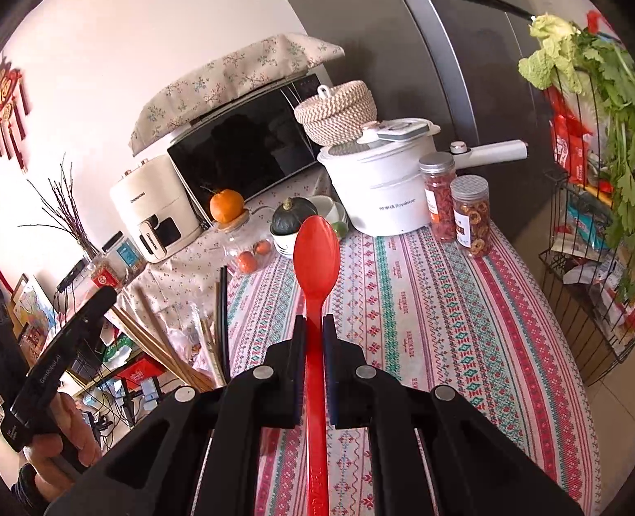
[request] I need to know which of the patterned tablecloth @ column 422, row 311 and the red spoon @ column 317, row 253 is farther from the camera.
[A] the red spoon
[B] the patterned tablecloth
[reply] [B]
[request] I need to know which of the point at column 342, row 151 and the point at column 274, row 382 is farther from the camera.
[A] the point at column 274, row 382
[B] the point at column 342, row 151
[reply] [B]
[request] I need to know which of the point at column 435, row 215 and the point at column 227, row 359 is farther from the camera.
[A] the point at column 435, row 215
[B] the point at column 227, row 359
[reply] [A]
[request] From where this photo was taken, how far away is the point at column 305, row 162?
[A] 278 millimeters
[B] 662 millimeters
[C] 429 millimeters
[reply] [B]
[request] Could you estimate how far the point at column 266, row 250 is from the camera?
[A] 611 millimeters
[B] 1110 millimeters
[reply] [A]
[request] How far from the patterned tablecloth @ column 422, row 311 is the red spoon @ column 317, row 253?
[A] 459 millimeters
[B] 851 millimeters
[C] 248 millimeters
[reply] [C]
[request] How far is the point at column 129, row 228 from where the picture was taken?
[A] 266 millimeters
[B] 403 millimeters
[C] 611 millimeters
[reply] [C]
